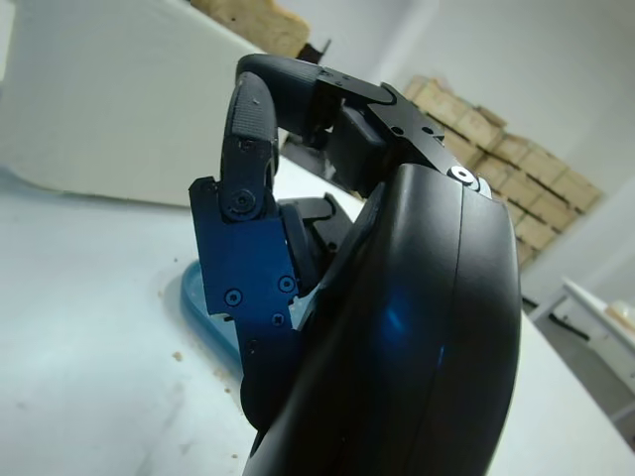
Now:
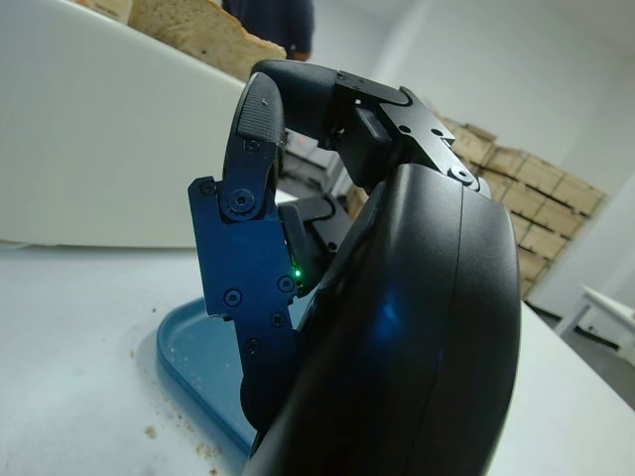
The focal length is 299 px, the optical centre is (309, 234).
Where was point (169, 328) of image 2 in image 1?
[190, 276]
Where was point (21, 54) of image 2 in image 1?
[70, 14]
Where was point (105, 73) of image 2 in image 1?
[144, 38]
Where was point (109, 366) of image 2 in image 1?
[142, 302]
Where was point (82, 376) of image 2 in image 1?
[121, 308]
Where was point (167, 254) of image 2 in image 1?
[184, 211]
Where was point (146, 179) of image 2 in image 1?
[172, 141]
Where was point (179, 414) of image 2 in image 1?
[199, 345]
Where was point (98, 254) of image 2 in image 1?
[124, 205]
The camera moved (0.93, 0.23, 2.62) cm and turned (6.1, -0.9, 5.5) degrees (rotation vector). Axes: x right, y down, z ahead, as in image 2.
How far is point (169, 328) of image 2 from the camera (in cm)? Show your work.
Match in image 1: (190, 276)
Lens distortion: small
Corrected for the turn = (190, 276) rotated by (-6.1, 0.9, -5.5) degrees = (199, 320)
Disparity in x = 199 - 169 = 30 px
Pixels from centre = 199 - 309 = -110 px
Depth = (focal length * move right - pixels from centre * move ahead) / disparity = (299 * 0.93 - (-110) * 2.62) / 30 = (278.07 - (-288.2)) / 30 = 566.27 / 30 = 18.9 cm
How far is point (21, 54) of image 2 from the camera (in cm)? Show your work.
Match in image 1: (70, 14)
Lens distortion: too large to triangulate
Depth ~ 15.3 cm
